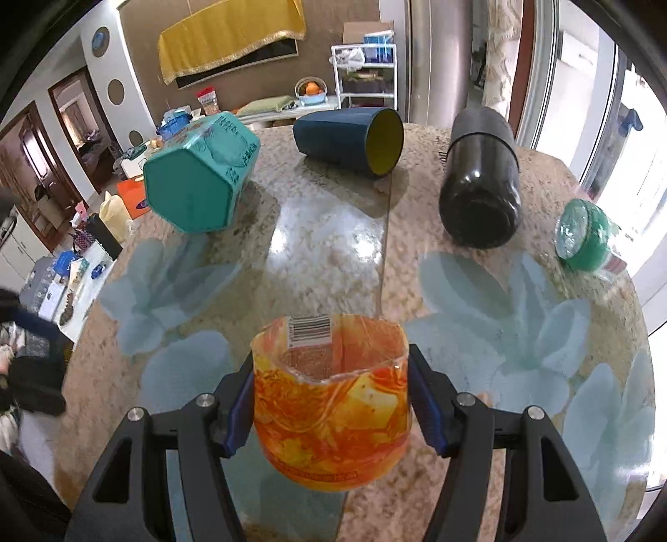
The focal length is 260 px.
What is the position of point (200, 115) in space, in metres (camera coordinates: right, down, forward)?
(-1.080, -1.345, 1.508)

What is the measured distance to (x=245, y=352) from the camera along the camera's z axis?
162 mm

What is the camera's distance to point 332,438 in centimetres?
7.1

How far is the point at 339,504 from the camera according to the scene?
0.340ft

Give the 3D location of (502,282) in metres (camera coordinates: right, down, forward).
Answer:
(0.131, -0.001, 0.171)

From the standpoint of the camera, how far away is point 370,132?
227 mm

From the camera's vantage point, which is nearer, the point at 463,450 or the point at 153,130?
the point at 463,450

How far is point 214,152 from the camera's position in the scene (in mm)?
177

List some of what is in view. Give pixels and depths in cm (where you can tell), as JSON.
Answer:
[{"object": "green-labelled bottle", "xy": [583, 233]}, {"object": "black flask", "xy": [480, 179], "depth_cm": 14.9}, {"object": "orange cup", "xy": [332, 410], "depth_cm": 7.2}, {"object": "dark blue cup", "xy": [346, 140], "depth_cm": 21.9}, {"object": "teal hexagonal tin", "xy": [199, 174], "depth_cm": 17.8}]

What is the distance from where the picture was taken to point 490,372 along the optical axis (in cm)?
13.6

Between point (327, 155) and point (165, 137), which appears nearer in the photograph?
point (327, 155)

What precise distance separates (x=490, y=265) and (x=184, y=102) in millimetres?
2462

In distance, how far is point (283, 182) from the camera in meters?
0.269

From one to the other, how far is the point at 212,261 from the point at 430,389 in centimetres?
20.5

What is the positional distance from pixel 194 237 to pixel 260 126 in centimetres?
168.2

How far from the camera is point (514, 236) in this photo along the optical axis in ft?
0.641

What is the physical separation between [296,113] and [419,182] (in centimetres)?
149.2

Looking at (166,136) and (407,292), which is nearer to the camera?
(407,292)
